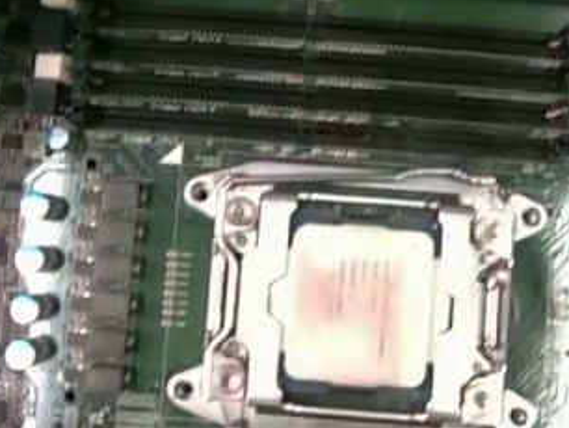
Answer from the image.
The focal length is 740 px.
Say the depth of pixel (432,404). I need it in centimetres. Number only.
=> 19.9
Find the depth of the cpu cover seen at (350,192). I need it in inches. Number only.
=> 8.2
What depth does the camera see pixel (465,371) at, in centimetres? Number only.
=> 20.0
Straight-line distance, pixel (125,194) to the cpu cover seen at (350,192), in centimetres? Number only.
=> 6.3
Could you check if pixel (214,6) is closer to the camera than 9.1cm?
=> no
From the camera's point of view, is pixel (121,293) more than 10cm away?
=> yes
